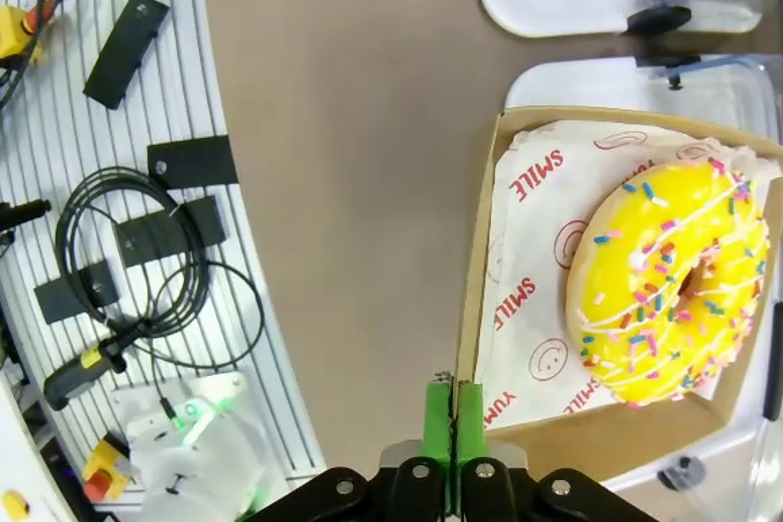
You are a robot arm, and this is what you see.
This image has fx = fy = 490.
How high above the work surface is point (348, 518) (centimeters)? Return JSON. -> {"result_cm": 35.6}
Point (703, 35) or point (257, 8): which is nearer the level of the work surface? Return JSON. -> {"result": "point (257, 8)"}
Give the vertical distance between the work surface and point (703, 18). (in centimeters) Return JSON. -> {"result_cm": 2.6}
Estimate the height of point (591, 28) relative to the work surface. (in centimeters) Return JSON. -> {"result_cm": 2.8}
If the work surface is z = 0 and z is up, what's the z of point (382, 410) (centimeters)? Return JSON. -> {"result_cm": 0.0}
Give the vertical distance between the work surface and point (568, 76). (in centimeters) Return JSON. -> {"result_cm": 2.6}
